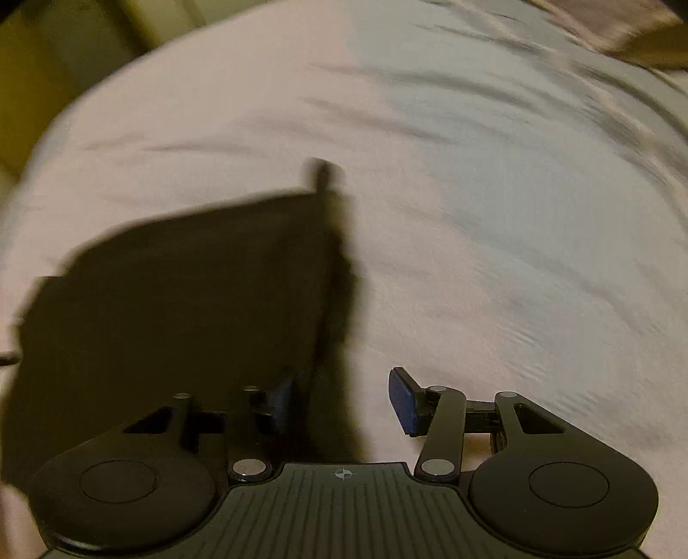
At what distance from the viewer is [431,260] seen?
0.195m

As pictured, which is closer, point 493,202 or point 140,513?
point 140,513

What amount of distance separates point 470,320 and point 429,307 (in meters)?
0.025

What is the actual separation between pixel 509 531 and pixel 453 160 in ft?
0.815

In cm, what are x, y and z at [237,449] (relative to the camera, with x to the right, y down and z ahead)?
(-2.2, 3.4, 6.4)

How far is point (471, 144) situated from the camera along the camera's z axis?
23.0cm

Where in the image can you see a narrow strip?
[323,172]

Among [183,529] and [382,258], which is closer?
[183,529]

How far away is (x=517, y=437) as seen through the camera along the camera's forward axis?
0.199 ft

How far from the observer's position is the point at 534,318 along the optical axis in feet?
0.536

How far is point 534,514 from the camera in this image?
0.038 m

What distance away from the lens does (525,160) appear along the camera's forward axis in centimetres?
21.1

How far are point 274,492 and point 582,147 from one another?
323mm

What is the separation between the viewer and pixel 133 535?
33 mm

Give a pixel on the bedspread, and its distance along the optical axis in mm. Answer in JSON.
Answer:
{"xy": [473, 215], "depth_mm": 202}

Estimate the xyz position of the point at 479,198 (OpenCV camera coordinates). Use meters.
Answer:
(0.103, -0.071, 0.207)

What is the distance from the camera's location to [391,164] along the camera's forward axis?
9.39 inches

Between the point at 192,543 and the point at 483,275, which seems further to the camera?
the point at 483,275

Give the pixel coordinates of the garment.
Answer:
(181,310)
